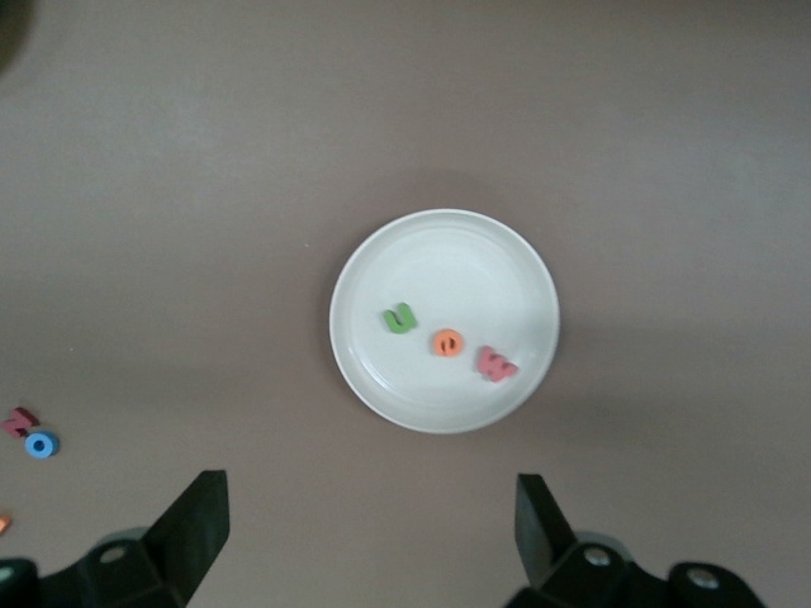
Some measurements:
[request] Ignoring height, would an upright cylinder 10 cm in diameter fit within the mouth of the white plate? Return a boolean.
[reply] True
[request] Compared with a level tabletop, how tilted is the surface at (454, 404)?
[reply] Approximately 14 degrees.
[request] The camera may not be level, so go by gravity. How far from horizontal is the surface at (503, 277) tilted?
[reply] Approximately 11 degrees.
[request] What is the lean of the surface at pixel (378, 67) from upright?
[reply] Approximately 90 degrees.
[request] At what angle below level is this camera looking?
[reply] Approximately 80 degrees.
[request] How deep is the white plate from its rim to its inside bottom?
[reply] Approximately 2 cm.
